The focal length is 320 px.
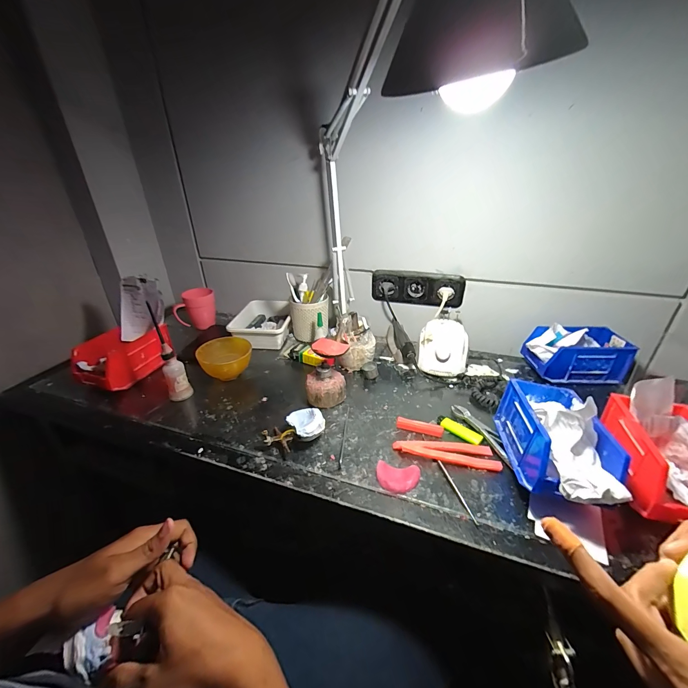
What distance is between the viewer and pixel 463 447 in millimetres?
510

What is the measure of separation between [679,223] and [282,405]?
0.816 m

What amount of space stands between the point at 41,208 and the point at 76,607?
86.4 centimetres

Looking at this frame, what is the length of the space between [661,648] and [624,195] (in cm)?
74.3

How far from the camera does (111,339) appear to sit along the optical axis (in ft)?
2.236

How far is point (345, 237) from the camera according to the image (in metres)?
0.769

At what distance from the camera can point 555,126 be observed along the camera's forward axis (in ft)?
1.911

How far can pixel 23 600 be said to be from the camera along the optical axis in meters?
0.302

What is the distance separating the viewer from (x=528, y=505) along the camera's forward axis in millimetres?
433

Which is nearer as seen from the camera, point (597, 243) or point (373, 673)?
point (373, 673)

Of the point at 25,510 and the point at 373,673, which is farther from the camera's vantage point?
the point at 25,510

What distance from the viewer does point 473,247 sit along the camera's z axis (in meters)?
0.763

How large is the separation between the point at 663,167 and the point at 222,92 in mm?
854

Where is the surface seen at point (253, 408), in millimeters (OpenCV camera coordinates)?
(-171, 121, 608)

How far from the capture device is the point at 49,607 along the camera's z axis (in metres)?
0.297

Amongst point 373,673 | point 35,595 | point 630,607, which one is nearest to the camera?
point 630,607

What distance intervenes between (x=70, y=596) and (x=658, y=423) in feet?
2.257

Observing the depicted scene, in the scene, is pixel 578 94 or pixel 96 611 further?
pixel 578 94

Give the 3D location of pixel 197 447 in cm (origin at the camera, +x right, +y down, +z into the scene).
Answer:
(-24.0, 16.9, 52.7)

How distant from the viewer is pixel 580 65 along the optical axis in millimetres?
515

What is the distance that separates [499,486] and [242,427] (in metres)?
0.418

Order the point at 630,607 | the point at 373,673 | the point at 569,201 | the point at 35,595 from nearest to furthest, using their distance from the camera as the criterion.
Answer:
the point at 630,607
the point at 35,595
the point at 373,673
the point at 569,201

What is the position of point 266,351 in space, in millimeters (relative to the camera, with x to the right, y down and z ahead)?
(-188, 17, 784)
